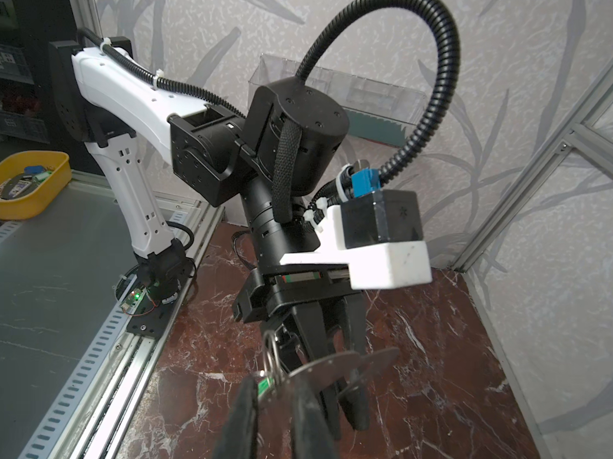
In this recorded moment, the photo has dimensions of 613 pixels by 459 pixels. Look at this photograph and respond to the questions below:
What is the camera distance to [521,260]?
0.718m

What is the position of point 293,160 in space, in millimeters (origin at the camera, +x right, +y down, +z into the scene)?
(-11, -45, 197)

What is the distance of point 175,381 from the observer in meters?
0.477

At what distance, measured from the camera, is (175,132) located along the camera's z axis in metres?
0.238

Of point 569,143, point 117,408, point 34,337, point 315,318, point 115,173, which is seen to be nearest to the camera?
point 315,318

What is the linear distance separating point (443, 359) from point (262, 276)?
23.62 inches

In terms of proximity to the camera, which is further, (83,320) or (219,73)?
(219,73)

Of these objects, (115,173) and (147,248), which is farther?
(147,248)

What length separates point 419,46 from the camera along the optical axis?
22.68 inches

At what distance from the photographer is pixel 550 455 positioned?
56.9 centimetres

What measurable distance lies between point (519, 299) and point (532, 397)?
18.5 cm

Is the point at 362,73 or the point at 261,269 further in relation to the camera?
the point at 362,73

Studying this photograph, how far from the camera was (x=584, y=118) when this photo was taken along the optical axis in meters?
0.620

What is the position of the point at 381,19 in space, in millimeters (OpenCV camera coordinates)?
(138, -374, 550)

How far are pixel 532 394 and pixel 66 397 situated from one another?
883mm

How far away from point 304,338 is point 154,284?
0.424 meters

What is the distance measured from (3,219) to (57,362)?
1.424ft

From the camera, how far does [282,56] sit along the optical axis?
0.591 metres

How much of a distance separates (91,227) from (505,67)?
0.994 metres

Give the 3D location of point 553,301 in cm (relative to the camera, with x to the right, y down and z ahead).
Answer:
(49.0, 13.7, 63.3)

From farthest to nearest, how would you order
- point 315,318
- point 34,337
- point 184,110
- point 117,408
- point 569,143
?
1. point 569,143
2. point 34,337
3. point 117,408
4. point 184,110
5. point 315,318

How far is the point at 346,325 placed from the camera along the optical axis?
0.201m

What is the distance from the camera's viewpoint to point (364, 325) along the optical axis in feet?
0.679
